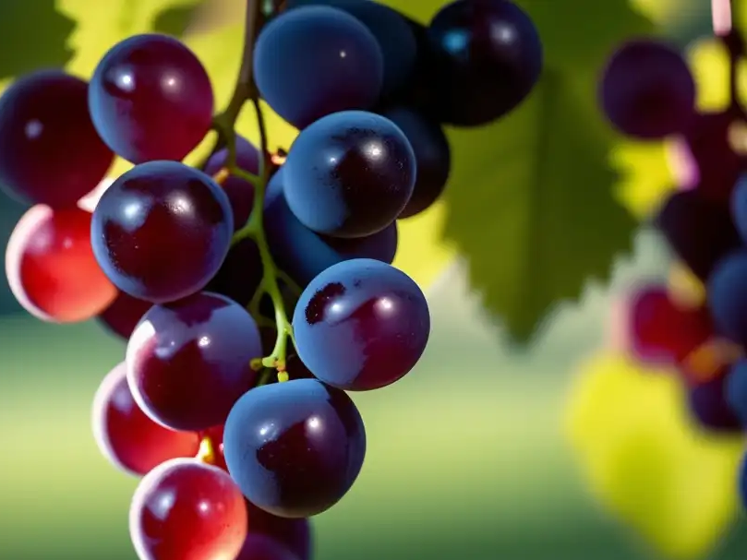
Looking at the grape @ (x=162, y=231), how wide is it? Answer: 18 millimetres
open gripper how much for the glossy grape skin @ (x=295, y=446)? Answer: Somewhere near 17 millimetres.
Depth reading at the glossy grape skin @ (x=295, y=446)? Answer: The depth is 204 millimetres.
